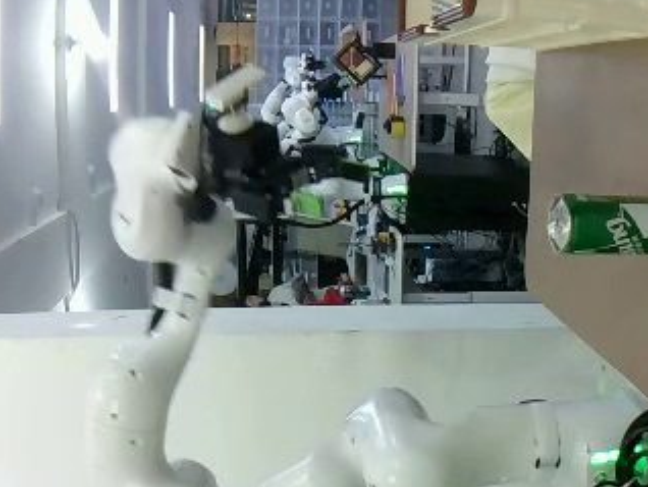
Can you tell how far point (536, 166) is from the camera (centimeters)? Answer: 98.0
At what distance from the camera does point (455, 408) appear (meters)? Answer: 1.903
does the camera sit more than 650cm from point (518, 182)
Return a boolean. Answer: false
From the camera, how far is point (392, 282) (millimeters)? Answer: 2845
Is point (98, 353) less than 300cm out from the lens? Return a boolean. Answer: true
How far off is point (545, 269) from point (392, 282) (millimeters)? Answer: 1898
